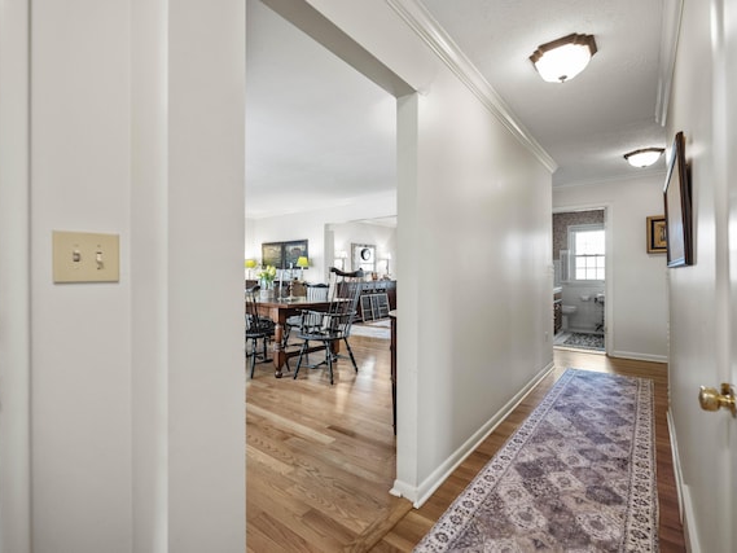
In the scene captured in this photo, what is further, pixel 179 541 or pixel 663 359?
pixel 663 359

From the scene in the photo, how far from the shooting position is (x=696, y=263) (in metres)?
1.38

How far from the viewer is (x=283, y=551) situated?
5.02ft

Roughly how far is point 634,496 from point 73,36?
9.23ft

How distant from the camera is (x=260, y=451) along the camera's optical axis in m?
2.35

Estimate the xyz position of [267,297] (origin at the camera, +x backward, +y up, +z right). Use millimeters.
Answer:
(-5247, -294, -1431)

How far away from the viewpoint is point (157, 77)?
3.06ft

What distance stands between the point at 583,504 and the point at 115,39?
2548 mm

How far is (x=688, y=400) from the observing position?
166 centimetres

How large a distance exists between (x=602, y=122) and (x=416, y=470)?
10.5 feet

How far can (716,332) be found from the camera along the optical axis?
1019 millimetres

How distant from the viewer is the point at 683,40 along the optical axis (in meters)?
1.67

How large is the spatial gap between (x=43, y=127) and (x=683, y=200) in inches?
81.5

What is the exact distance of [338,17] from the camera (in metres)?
1.41

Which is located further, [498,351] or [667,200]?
[498,351]

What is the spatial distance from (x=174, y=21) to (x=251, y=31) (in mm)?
1310

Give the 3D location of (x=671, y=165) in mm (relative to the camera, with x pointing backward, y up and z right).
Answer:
(-1905, 591, 1607)

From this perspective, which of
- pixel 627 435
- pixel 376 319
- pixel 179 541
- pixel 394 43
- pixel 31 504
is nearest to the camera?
pixel 31 504

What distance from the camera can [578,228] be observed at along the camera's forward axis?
7214 mm

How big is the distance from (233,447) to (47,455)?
1.37ft

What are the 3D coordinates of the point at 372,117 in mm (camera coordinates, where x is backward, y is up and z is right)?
(-3238, 1408, 37)

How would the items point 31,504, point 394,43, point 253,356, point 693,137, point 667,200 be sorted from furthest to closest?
1. point 253,356
2. point 667,200
3. point 394,43
4. point 693,137
5. point 31,504

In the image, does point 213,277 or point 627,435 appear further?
point 627,435
